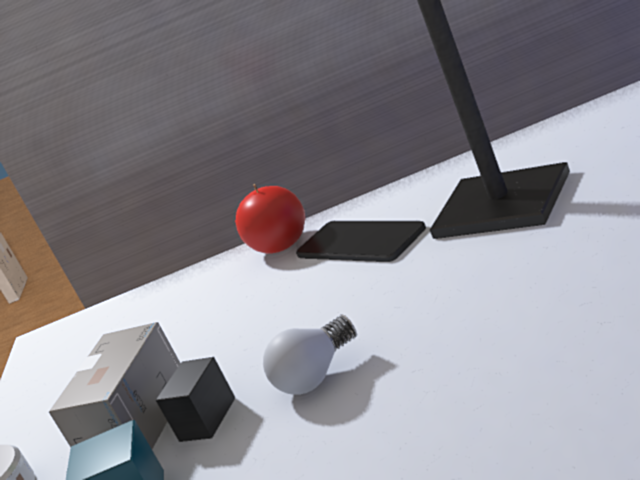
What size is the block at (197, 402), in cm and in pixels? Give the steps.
Real size ≈ 7.0 cm
Endpoints: (178, 367), (214, 432)
Size in pixels = √((214 − 178)² + (432 − 367)²) = 74 px
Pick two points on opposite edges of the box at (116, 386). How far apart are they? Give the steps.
Real size ≈ 9.5 cm
Endpoints: (83, 363), (166, 421)
Size in pixels = √((166 − 83)² + (421 − 363)²) = 101 px
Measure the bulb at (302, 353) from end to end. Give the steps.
Real size ≈ 9.0 cm
Endpoints: (272, 384), (342, 314)
Size in pixels = √((342 − 272)² + (384 − 314)²) = 99 px
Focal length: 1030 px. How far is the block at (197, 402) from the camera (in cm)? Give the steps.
Depth = focal length × real size ÷ size in pixels = 1030 × 7.0 ÷ 74 = 97.4 cm
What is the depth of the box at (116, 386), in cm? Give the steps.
Depth = focal length × real size ÷ size in pixels = 1030 × 9.5 ÷ 101 = 96.9 cm
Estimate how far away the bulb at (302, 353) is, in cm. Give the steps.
Depth = focal length × real size ÷ size in pixels = 1030 × 9.0 ÷ 99 = 93.6 cm
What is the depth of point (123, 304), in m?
1.25
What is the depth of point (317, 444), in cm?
84.1
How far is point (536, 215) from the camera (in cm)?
100.9
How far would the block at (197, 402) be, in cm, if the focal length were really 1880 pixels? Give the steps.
Depth = focal length × real size ÷ size in pixels = 1880 × 7.0 ÷ 74 = 177.8 cm
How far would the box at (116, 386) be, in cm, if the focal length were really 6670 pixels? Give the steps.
Depth = focal length × real size ÷ size in pixels = 6670 × 9.5 ÷ 101 = 627.4 cm
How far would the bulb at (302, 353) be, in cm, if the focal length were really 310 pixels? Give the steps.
Depth = focal length × real size ÷ size in pixels = 310 × 9.0 ÷ 99 = 28.2 cm
